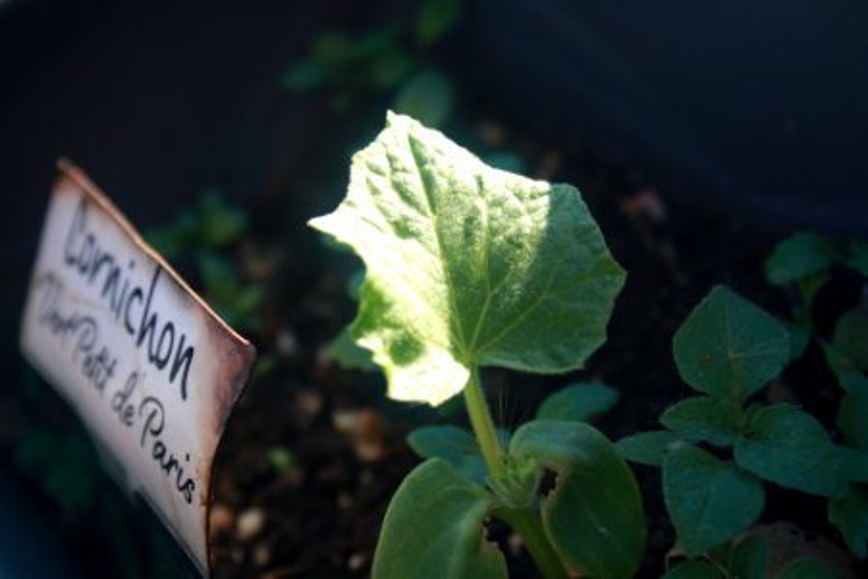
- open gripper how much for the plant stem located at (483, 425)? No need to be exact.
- 3 millimeters
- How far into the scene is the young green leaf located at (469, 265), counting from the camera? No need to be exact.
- 292 millimeters
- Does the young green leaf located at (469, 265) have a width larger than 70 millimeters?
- no
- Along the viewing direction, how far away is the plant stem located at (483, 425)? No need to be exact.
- 303 millimeters
